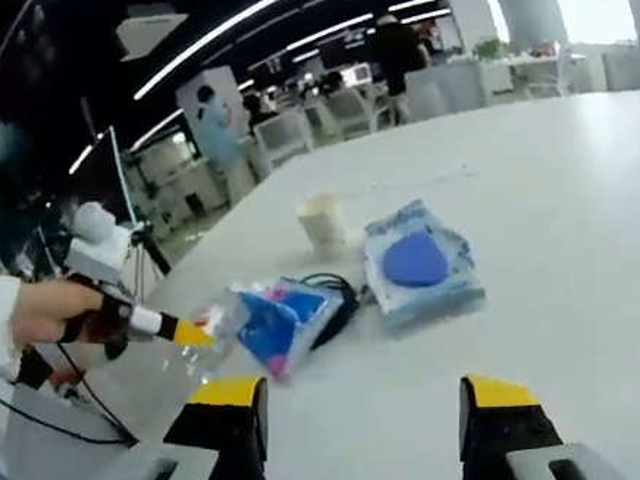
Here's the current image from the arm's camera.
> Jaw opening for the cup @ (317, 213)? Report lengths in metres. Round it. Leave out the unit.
0.06
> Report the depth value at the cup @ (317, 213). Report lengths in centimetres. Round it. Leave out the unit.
42
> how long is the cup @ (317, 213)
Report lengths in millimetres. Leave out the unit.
99
